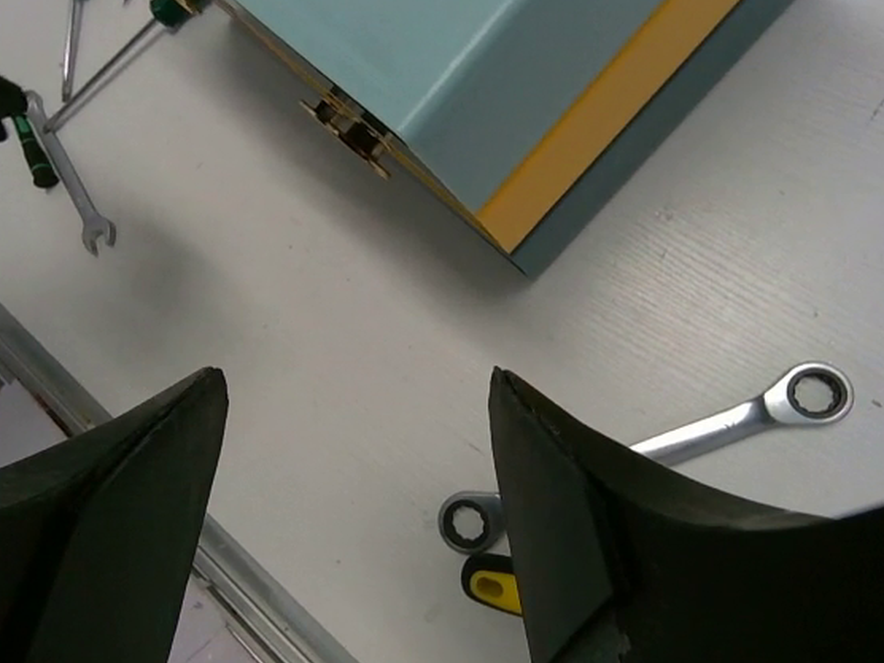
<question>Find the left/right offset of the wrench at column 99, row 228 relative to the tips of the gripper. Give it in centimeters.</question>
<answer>23.2 centimetres to the left</answer>
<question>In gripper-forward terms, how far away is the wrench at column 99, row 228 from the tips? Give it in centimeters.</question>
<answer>29.7 centimetres</answer>
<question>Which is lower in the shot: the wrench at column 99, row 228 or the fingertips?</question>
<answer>the fingertips</answer>
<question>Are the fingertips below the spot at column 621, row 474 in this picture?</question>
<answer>no</answer>
